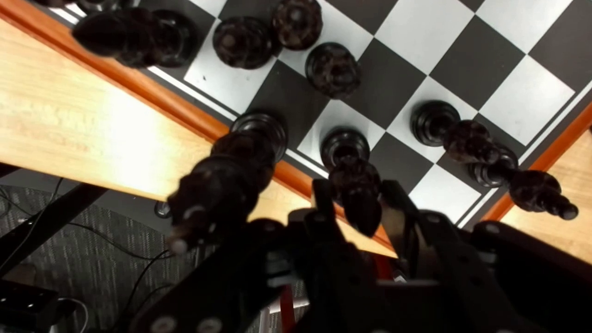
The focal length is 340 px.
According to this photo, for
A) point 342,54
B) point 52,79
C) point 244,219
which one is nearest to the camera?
point 244,219

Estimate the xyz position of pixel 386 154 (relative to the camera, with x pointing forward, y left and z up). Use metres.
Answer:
(0.218, -0.058, 0.008)

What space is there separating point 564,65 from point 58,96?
31.3 centimetres

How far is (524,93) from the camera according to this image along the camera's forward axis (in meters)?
0.20

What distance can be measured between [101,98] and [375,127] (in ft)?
0.58

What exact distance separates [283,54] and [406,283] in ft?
0.48

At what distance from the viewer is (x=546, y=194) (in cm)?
16.4

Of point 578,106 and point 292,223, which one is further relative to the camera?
point 578,106

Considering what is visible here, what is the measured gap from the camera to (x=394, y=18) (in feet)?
0.62

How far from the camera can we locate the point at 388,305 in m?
0.08

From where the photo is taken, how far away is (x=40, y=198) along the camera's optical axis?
1269mm

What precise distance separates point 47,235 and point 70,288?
2.864 feet

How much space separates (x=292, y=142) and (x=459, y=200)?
4.70 inches

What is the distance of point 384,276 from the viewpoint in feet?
3.54

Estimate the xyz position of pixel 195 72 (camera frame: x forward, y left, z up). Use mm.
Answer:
(199, 59, 55)

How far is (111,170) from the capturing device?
0.788 ft

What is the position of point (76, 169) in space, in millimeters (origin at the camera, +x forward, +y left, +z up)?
(240, 155, -2)

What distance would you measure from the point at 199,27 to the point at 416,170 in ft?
0.52

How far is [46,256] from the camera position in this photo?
1.40m

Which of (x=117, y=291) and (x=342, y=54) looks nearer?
(x=342, y=54)

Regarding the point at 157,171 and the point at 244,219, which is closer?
the point at 244,219

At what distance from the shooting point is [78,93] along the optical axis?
0.720ft

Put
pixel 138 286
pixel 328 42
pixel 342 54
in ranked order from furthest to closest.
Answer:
pixel 138 286
pixel 328 42
pixel 342 54
